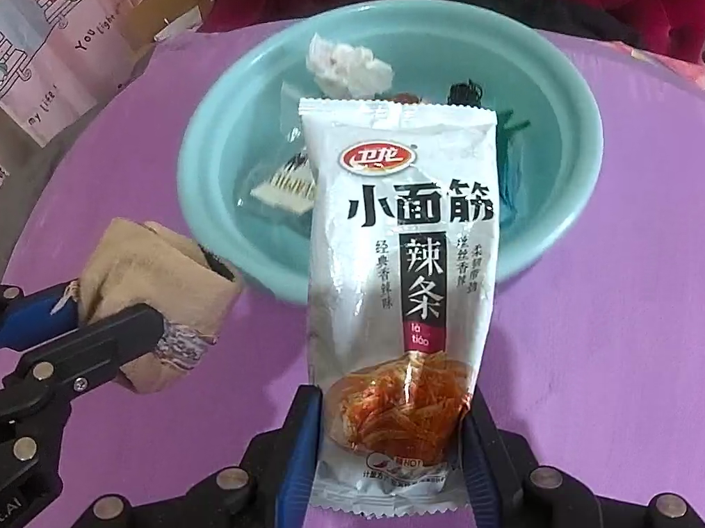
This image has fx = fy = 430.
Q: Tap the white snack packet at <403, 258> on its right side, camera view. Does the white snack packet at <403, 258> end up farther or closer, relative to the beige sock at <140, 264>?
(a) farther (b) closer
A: (b)
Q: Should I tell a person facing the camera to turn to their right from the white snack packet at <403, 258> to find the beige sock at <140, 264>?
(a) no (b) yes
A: (b)
